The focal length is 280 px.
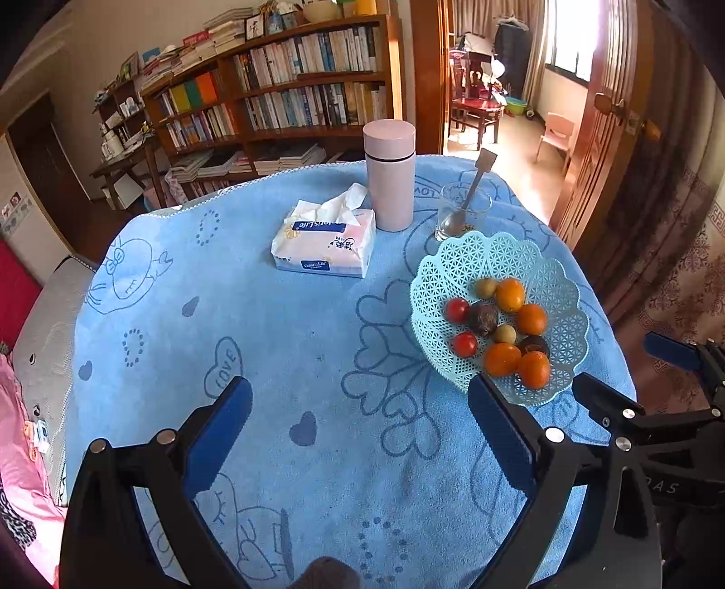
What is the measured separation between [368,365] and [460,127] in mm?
3062

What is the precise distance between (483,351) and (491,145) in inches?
104.96

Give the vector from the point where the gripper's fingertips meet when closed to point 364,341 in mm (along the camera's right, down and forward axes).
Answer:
(6, 13, 184)

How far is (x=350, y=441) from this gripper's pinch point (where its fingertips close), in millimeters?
166

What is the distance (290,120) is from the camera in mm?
1141

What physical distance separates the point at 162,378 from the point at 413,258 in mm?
385

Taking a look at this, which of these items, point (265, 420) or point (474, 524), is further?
point (265, 420)

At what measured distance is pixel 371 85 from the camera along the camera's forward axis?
2.894ft

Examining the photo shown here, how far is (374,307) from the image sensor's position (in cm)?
33.5

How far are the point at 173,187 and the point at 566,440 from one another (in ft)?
7.676

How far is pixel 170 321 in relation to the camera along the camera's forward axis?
0.349 m

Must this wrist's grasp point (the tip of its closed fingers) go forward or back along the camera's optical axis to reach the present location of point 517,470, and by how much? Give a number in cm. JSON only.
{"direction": "back", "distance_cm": 6.6}

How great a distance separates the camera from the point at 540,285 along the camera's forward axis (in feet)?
0.991

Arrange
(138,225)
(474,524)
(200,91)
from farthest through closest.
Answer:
(200,91) → (138,225) → (474,524)

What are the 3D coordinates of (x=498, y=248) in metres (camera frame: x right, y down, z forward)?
(0.178, -0.065, 0.323)

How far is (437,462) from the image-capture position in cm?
23.3

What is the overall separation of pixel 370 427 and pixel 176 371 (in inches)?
10.34

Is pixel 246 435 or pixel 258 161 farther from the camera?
pixel 258 161

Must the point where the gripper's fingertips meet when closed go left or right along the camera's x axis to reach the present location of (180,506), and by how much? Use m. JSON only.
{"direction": "left", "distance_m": 0.044}

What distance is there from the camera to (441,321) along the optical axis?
0.312m

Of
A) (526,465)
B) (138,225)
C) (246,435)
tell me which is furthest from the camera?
(138,225)

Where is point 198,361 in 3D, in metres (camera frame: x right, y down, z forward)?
(-0.210, 0.081, 0.313)

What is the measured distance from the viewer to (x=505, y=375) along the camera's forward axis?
0.255 metres

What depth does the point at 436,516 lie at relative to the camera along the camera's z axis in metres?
0.202

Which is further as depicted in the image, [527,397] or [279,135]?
[279,135]

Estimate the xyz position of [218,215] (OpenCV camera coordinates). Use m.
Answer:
(-0.260, -0.153, 0.449)

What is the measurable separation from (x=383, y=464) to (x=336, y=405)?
80 millimetres
